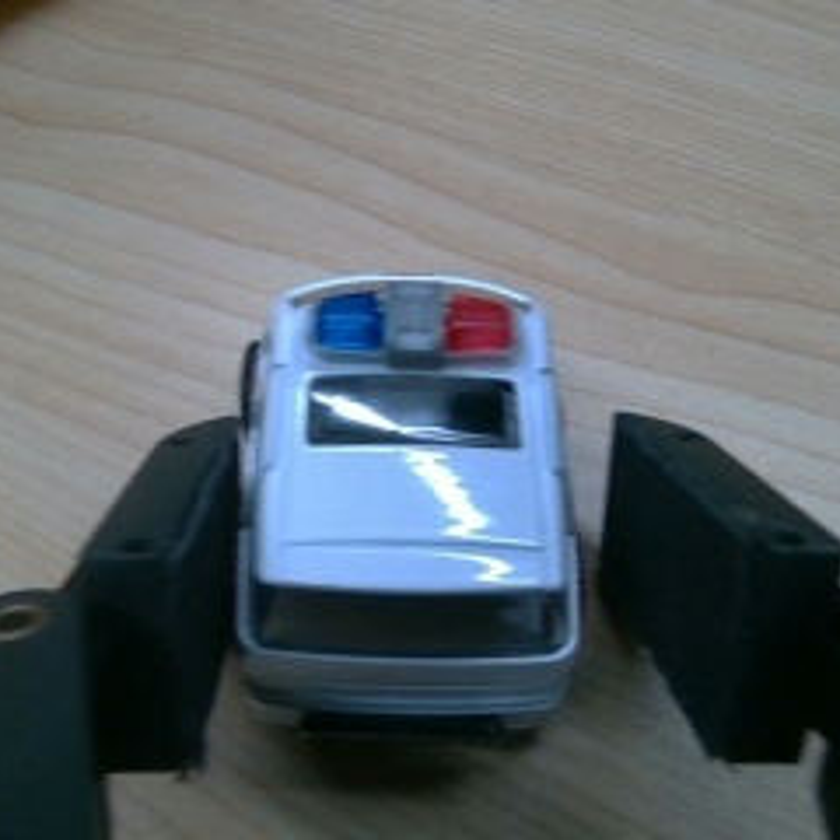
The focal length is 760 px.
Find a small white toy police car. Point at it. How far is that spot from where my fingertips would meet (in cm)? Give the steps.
Where the fingertips would meet: pixel (422, 465), depth ≈ 11.2 cm
Small white toy police car: pixel (407, 617), depth ≈ 7.5 cm
Forward = object depth − fingertip depth = 7.5 − 11.2 = -3.7 cm
Right of the fingertips ≈ -0.4 cm
Down from the fingertips ≈ 1.3 cm
Straight-line distance = √(forward² + right² + down²) = √((-3.7)² + (-0.4)² + 1.3²) = 3.9 cm
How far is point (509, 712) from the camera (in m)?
0.078
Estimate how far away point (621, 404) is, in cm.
12.2
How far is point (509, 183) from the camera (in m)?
0.147
